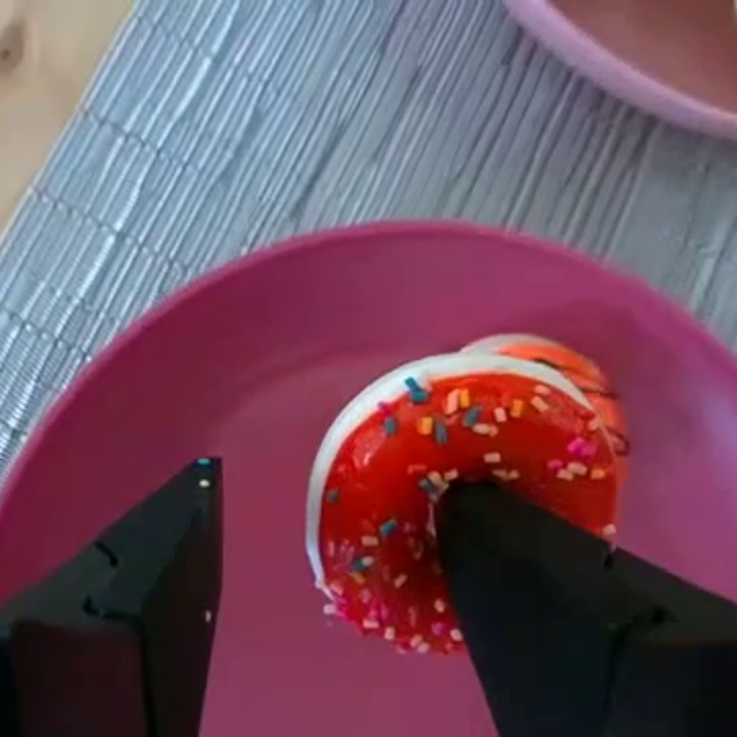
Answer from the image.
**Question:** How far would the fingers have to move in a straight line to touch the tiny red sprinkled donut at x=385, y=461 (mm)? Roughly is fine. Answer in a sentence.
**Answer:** Measured at the fingertips, my distance to the tiny red sprinkled donut at x=385, y=461 is 16 millimeters.

